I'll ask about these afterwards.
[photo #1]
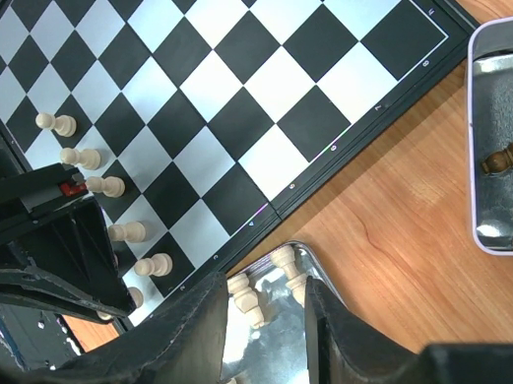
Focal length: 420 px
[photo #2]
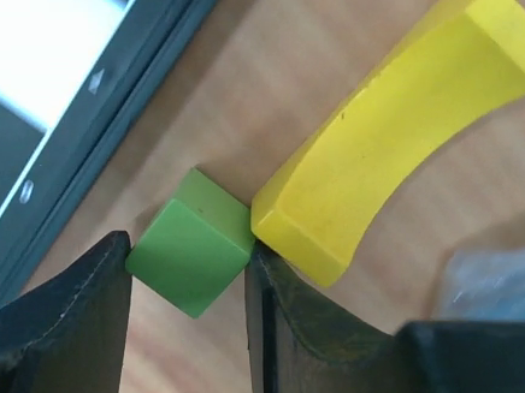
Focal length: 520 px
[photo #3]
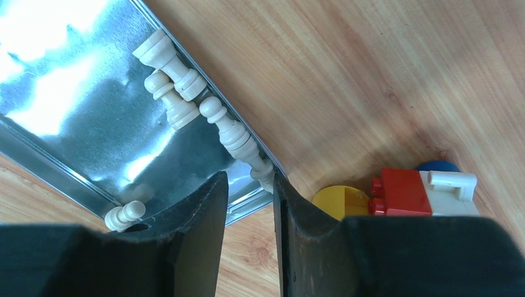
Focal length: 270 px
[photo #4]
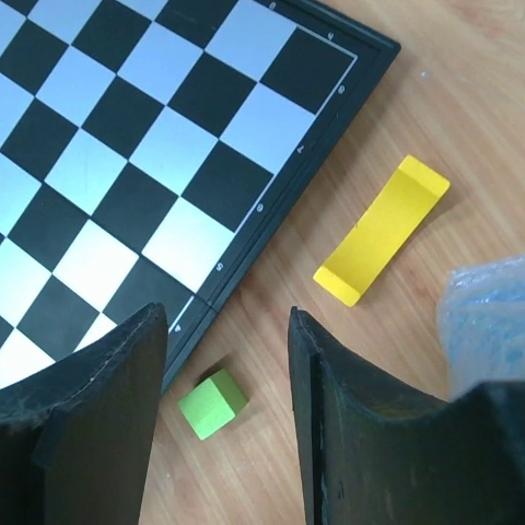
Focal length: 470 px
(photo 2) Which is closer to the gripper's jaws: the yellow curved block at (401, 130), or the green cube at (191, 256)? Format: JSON {"result": "green cube"}
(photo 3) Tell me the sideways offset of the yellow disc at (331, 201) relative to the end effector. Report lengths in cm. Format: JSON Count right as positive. {"right_cm": 4.8}
